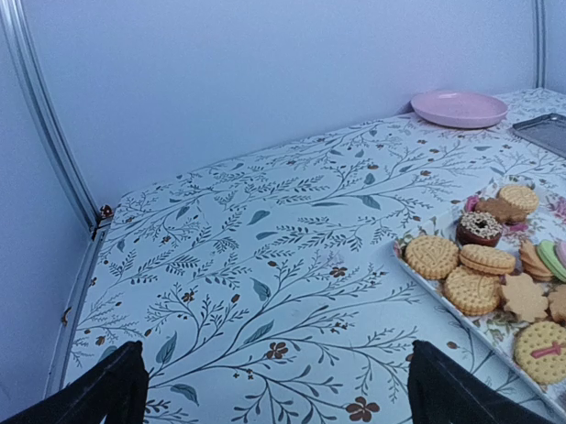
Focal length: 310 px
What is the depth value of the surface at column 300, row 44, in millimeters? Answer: 480 mm
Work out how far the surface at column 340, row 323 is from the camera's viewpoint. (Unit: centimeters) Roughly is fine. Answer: 22 cm
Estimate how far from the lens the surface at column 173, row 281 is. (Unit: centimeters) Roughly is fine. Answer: 30 cm
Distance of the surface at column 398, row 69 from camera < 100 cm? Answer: yes
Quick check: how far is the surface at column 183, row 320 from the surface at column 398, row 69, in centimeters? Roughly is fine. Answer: 58 cm
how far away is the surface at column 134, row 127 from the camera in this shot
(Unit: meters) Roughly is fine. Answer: 0.47 m
